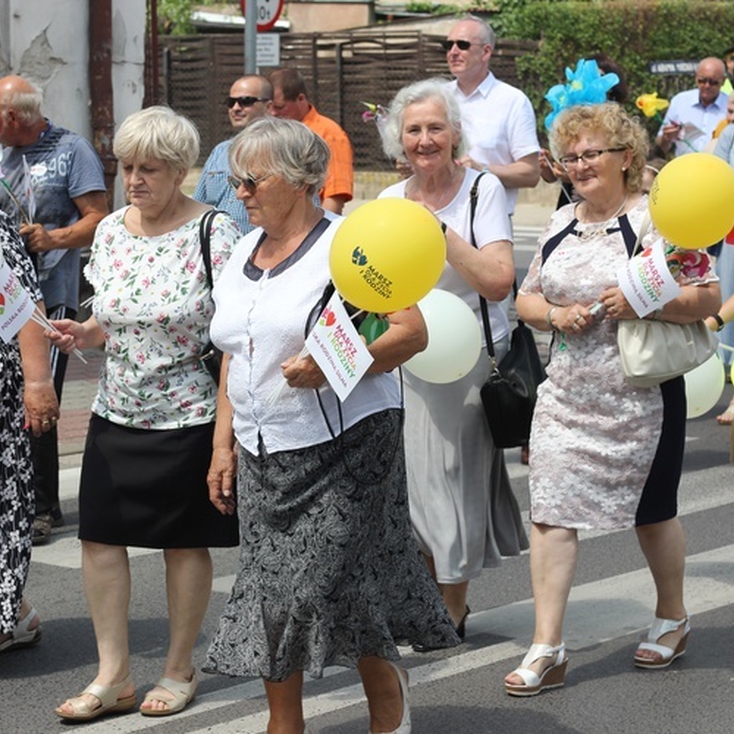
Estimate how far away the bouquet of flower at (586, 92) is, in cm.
713.3
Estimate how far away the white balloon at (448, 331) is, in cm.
558.2
